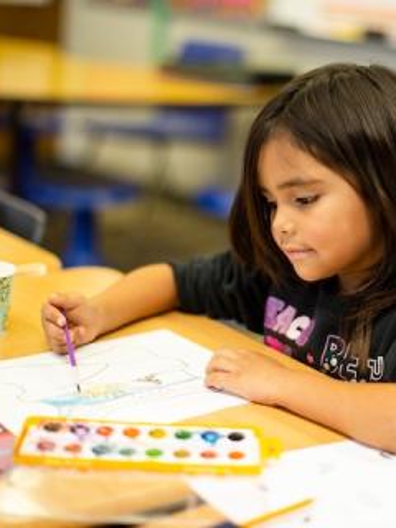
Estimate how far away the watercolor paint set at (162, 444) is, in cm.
98.0
